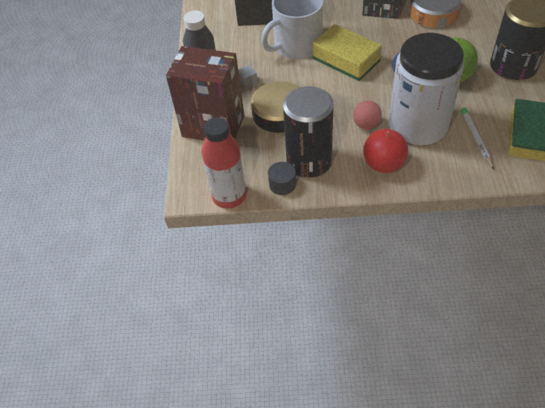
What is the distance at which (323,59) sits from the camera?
1.01 meters

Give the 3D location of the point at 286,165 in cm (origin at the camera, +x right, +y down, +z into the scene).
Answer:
(2.0, -5.4, 85.5)

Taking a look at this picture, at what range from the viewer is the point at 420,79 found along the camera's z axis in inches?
31.53

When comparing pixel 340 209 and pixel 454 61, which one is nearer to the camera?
pixel 454 61

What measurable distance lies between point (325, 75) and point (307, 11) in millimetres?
126

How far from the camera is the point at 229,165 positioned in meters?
0.78

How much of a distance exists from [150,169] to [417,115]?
1.07 metres

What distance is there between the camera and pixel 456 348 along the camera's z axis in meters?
1.39

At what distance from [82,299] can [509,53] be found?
112.9 cm

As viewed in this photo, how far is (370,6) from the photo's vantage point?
1.07 meters

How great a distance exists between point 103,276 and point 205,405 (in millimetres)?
440

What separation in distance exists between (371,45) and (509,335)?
2.618 ft

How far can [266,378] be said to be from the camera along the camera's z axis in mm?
1378

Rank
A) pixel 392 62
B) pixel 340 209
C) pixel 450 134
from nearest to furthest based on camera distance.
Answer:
pixel 340 209 < pixel 450 134 < pixel 392 62

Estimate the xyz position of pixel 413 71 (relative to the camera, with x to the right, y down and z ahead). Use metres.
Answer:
(0.184, -0.174, 0.797)

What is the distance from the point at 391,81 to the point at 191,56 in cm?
33.0

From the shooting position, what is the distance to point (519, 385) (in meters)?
1.33

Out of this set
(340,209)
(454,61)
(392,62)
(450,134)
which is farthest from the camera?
(392,62)

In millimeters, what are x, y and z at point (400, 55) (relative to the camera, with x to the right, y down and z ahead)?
(171, -199, 817)

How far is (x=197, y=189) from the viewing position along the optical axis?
0.88 metres

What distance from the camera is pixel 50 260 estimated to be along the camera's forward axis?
1.60 metres

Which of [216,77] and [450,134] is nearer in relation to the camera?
[216,77]
